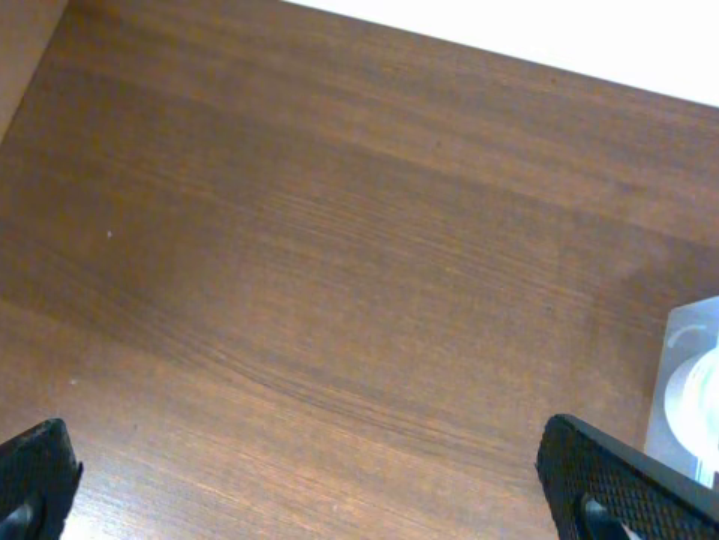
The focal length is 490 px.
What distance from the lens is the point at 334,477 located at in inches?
17.99

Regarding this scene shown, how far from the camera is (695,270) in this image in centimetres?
49.8

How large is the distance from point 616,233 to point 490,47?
23.5cm

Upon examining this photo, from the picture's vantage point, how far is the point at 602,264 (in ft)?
1.636

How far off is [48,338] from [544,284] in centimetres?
50.9

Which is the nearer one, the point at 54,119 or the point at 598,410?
the point at 598,410

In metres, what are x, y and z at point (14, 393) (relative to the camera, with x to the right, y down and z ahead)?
(-0.357, 0.128, 0.468)

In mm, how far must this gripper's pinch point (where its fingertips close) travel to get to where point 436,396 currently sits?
397

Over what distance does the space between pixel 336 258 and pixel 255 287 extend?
0.088m

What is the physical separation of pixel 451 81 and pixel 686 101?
24.0 centimetres

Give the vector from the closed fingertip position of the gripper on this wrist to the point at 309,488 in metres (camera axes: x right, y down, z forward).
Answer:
(-0.038, 0.172, 0.360)

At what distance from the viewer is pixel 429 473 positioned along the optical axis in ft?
1.505

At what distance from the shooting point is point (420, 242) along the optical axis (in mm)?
502

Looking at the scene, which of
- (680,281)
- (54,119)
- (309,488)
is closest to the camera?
(309,488)

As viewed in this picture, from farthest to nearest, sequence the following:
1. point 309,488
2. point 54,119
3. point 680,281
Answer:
point 54,119 > point 680,281 > point 309,488

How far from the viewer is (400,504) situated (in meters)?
0.453

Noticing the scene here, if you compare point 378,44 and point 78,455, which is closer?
point 78,455

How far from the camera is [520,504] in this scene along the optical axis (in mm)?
454

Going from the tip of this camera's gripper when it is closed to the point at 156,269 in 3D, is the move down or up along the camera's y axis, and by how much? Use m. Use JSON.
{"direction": "up", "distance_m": 0.035}

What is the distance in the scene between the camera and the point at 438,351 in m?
0.481

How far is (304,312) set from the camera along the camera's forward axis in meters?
0.488

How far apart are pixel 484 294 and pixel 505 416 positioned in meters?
0.116

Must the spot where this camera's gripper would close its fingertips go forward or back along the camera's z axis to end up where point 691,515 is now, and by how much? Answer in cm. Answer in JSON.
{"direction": "back", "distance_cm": 3.1}

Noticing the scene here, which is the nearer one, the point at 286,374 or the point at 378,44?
the point at 286,374

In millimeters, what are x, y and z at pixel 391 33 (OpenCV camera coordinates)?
(35, -264, 550)

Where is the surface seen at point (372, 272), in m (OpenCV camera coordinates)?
(0.012, 0.002, 0.496)

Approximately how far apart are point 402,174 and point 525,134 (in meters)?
0.135
